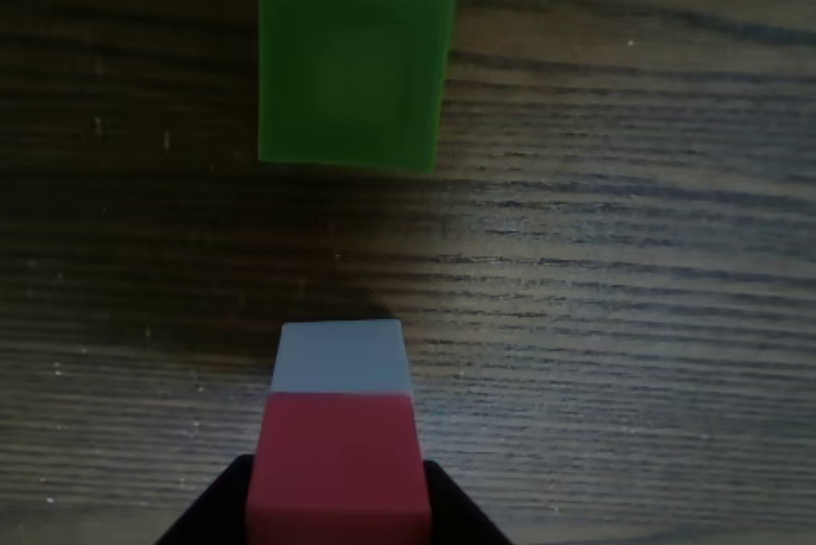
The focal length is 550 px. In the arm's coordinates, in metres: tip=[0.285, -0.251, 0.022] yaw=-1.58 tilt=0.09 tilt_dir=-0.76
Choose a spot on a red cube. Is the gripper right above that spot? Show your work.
Red cube: at (338, 466)
Going straight down, the gripper lands at: (331, 492)
Offset right in the picture ≈ 0.001 m
Offset up in the picture ≈ 0.014 m
Picture right, in the arm's axes = (cos(yaw), sin(yaw)) = (cos(-1.58), sin(-1.58)) = (-0.009, -1.000)
Picture up, in the arm's axes = (-sin(yaw), cos(yaw)) = (1.000, -0.009)
Move = offset right · picture right + offset up · picture up = 0.001 · (-0.009, -1.000) + 0.014 · (1.000, -0.009) = (0.014, -0.001) m
New position = tip + move = (0.285, -0.251) + (0.014, -0.001) = (0.299, -0.252) m
Length of the move = √(0.014² + (-0.001)²) = 0.014 m
Lined up (within 0.02 m)? 0.014 < 0.02, so yes
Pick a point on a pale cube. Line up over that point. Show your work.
Pale cube: at (339, 356)
Going straight down, the gripper lands at: (331, 492)
Offset right in the picture ≈ 0.002 m
Offset up in the picture ≈ 0.016 m
Picture right, in the arm's axes = (cos(yaw), sin(yaw)) = (cos(-1.58), sin(-1.58)) = (-0.009, -1.000)
Picture up, in the arm's axes = (-sin(yaw), cos(yaw)) = (1.000, -0.009)
Move = offset right · picture right + offset up · picture up = 0.002 · (-0.009, -1.000) + 0.016 · (1.000, -0.009) = (0.016, -0.002) m
New position = tip + move = (0.285, -0.251) + (0.016, -0.002) = (0.301, -0.253) m
Length of the move = √(0.016² + (-0.002)²) = 0.016 m
Lined up to begin with (within 0.02 m)? 0.016 < 0.02, so yes
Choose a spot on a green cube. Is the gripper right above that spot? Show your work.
Green cube: at (351, 70)
Going straight down, the gripper lands at: (331, 492)
Offset right in the picture ≈ 0.003 m
Offset up in the picture ≈ 0.069 m
Picture right, in the arm's axes = (cos(yaw), sin(yaw)) = (cos(-1.58), sin(-1.58)) = (-0.009, -1.000)
Picture up, in the arm's axes = (-sin(yaw), cos(yaw)) = (1.000, -0.009)
Move = offset right · picture right + offset up · picture up = 0.003 · (-0.009, -1.000) + 0.069 · (1.000, -0.009) = (0.069, -0.004) m
New position = tip + move = (0.285, -0.251) + (0.069, -0.004) = (0.354, -0.255) m
Length of the move = √(0.069² + (-0.004)²) = 0.069 m
Lined up (within 0.02 m)? 0.069 ≥ 0.02, so no
